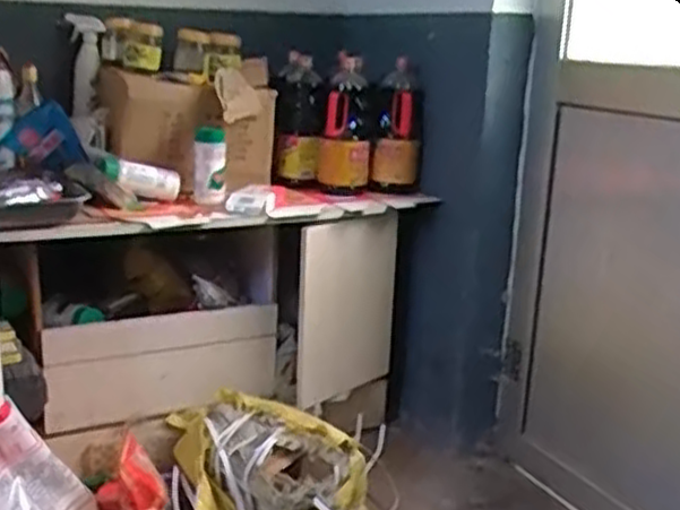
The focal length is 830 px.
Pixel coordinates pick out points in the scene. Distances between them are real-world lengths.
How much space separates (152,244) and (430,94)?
0.654 m

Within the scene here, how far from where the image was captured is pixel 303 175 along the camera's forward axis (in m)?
1.763

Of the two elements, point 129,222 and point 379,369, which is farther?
point 379,369

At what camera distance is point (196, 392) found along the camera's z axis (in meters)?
1.666

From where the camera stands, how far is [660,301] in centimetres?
148.8

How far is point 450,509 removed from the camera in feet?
5.181

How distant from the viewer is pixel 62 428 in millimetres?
1530

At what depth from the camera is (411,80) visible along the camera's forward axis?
1.745m

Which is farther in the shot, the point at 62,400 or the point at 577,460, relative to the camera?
the point at 577,460

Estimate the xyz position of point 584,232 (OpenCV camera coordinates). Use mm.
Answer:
(461, -43, 1579)

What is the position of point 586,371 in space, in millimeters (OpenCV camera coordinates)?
(484, 229, 1643)

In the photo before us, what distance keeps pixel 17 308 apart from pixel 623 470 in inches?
46.22

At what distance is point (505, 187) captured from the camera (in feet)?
5.540

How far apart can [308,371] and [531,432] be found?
487mm

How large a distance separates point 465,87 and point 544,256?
36.8cm

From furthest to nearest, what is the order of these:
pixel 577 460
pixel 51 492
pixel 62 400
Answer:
pixel 577 460
pixel 62 400
pixel 51 492

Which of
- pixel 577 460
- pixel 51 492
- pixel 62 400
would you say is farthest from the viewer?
pixel 577 460

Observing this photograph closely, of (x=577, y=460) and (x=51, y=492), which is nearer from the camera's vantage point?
(x=51, y=492)

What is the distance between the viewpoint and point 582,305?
161.4cm

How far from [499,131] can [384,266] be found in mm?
367

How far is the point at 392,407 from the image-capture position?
1.855 m

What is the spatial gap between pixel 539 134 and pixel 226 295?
68.9 cm

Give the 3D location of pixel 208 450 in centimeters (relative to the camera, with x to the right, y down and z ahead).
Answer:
(-23.5, 35.1, 146.8)
